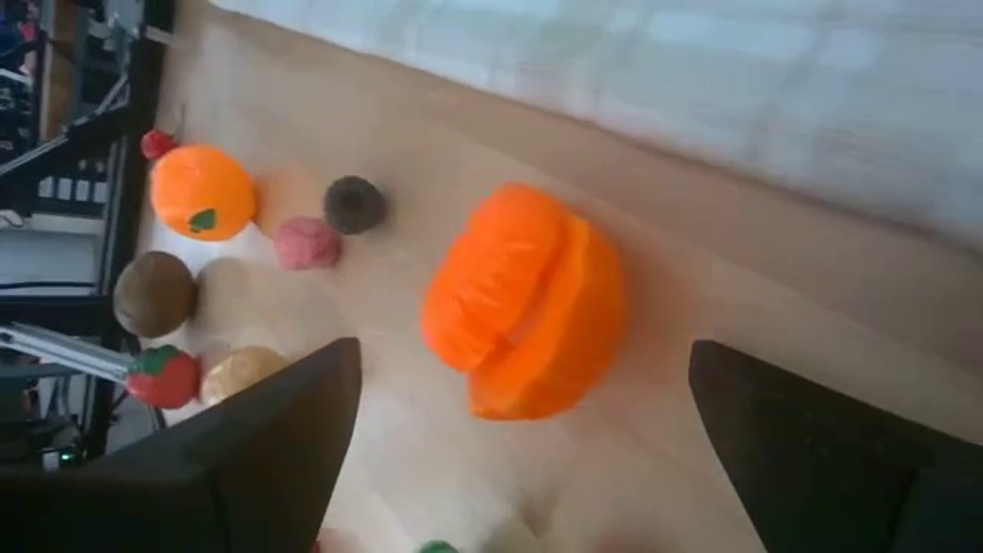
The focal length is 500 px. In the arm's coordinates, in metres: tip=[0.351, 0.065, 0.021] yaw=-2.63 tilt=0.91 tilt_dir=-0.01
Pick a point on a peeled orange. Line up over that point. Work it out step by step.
Peeled orange: pixel (524, 300)
Spot straight below the gripper: (537, 356)
Error right in the image ≈ -0.001 m
Error up in the image ≈ 0.012 m
Image right, in the arm's axes = (cos(yaw), sin(yaw)) = (cos(-2.63), sin(-2.63)) = (-0.872, -0.490)
Image up, in the arm's axes = (-sin(yaw), cos(yaw)) = (0.490, -0.872)
Move = error right × image right + error up × image up = -0.001 × (-0.872, -0.490) + 0.012 × (0.490, -0.872) = (0.007, -0.010) m
Target = tip + move = (0.351, 0.065) + (0.007, -0.010) = (0.358, 0.055) m
Distance to move = √(0.007² + (-0.010)²) = 0.012 m
Already lined up (within 0.02 m)? 0.012 < 0.02, so yes
